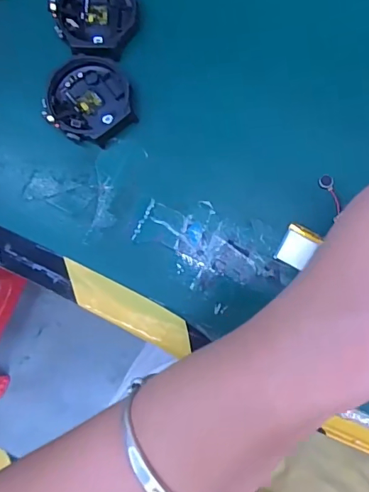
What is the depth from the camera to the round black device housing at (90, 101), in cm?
26.2
